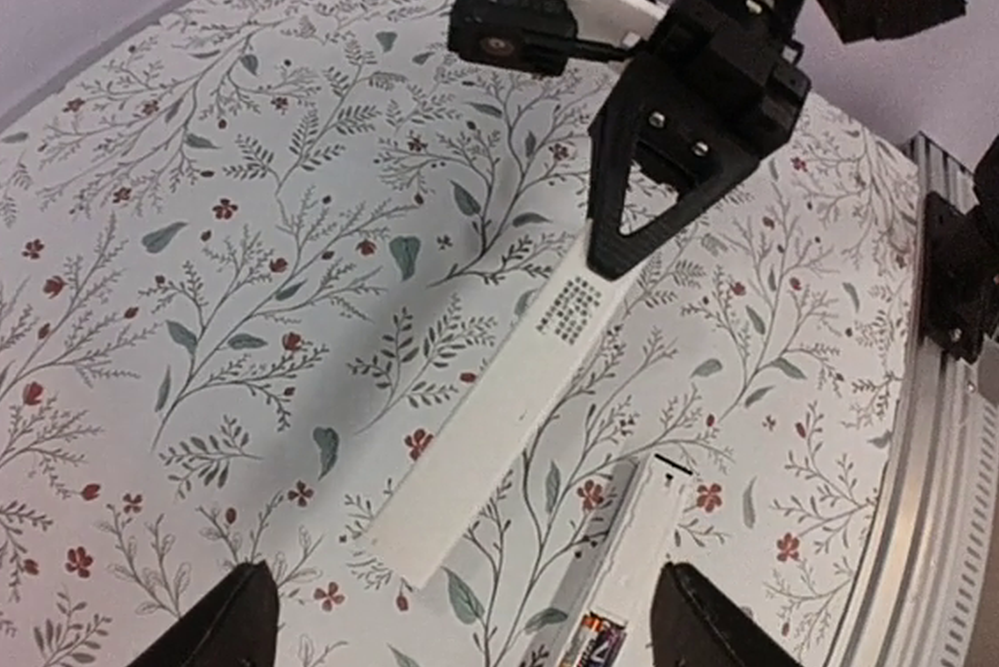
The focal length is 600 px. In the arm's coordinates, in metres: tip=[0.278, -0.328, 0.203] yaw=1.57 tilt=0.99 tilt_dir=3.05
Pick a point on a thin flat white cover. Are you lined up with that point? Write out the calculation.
Thin flat white cover: pixel (487, 441)
Going straight down, the gripper lands at: (412, 616)
Gap right in the image ≈ 0.020 m
Gap up in the image ≈ 0.060 m
Image right, in the arm's axes = (cos(yaw), sin(yaw)) = (cos(1.57), sin(1.57)) = (0.001, 1.000)
Image up, in the arm's axes = (-sin(yaw), cos(yaw)) = (-1.000, 0.001)
Move = gap right * image right + gap up * image up = 0.020 * (0.001, 1.000) + 0.060 * (-1.000, 0.001) = (-0.060, 0.020) m
Goal = tip + move = (0.278, -0.328) + (-0.060, 0.020) = (0.218, -0.308) m
Length of the move = sqrt((-0.060)^2 + 0.020^2) = 0.063 m
Lined up (within 0.02 m)? 0.063 >= 0.02, so no
